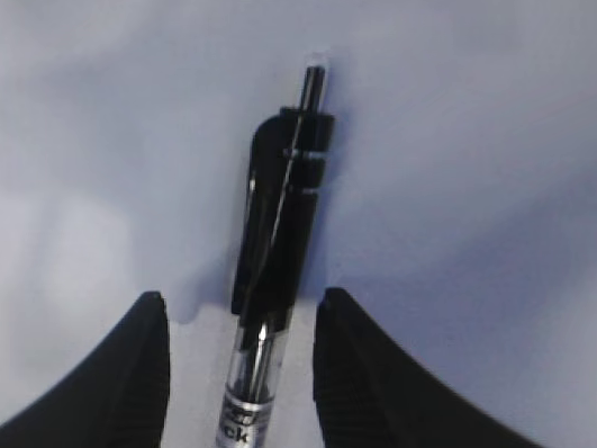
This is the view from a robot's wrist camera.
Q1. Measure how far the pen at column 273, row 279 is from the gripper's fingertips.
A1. 10 millimeters

